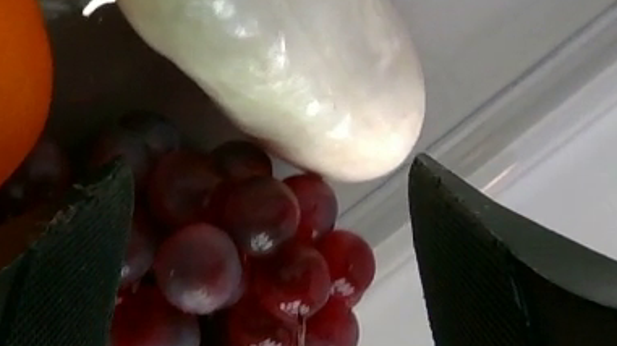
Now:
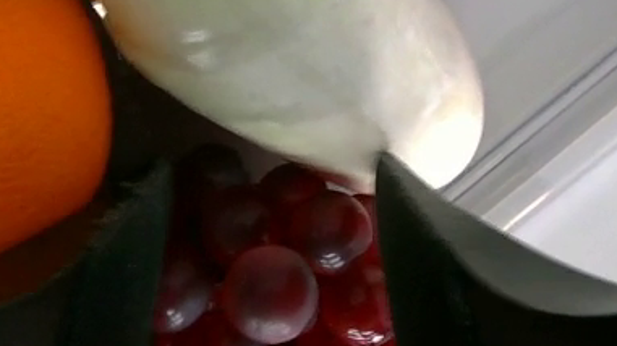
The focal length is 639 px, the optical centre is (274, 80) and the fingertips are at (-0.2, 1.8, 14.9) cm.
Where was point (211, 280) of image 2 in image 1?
[155, 241]
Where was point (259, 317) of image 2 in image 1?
[190, 292]
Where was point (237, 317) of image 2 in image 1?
[169, 291]
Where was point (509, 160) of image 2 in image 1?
[475, 134]
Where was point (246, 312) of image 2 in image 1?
[178, 287]
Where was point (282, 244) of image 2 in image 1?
[215, 224]
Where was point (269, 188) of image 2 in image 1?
[218, 159]
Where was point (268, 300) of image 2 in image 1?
[198, 277]
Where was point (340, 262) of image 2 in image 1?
[270, 242]
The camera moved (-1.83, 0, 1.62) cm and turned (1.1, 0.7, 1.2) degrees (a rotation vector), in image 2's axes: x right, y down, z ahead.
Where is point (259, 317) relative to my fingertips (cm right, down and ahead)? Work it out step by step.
Same point in image 1: (190, 292)
Lens distortion: small
Without the rotation = (190, 292) rotated by (-1.1, -0.7, -1.2) degrees = (186, 308)
Disparity in x = 186 - 259 = -73 px
Pixels from centre = 186 - 274 = -88 px
Depth = (focal length * move right - pixels from centre * move ahead) / disparity = (639 * (-1.83) - (-88) * 1.62) / (-73) = (-1169.37 - (-142.56)) / (-73) = -1026.81 / (-73) = 14.1 cm
Right of the camera = (x - centre x) * depth / focal length = (259 - 274) * 14.1 / 639 = -0.3 cm
Down from the camera = (y - centre y) * depth / focal length = (317 - 80) * 14.1 / 639 = 5.2 cm
From the fingertips = (right, down, depth) - fingertips = (-0.3, 5.2, 14.1) - (-0.2, 1.8, 14.9) = (-0.1, 3.4, -0.8) cm
Would closing now pinch that exact spot? maybe
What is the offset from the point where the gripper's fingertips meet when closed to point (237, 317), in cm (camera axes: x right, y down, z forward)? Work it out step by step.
Same point in image 1: (169, 291)
Lens distortion: small
Without the rotation = (169, 291) rotated by (-1.1, -0.7, -1.2) degrees = (165, 307)
Disparity in x = 165 - 237 = -72 px
Pixels from centre = 165 - 274 = -109 px
Depth = (focal length * move right - pixels from centre * move ahead) / disparity = (639 * (-1.83) - (-109) * 1.62) / (-72) = (-1169.37 - (-176.58)) / (-72) = -992.79 / (-72) = 13.8 cm
Right of the camera = (x - centre x) * depth / focal length = (237 - 274) * 13.8 / 639 = -0.8 cm
Down from the camera = (y - centre y) * depth / focal length = (317 - 80) * 13.8 / 639 = 5.1 cm
From the fingertips = (right, down, depth) - fingertips = (-0.8, 5.1, 13.8) - (-0.2, 1.8, 14.9) = (-0.6, 3.3, -1.1) cm
Would closing now pinch that exact spot? maybe
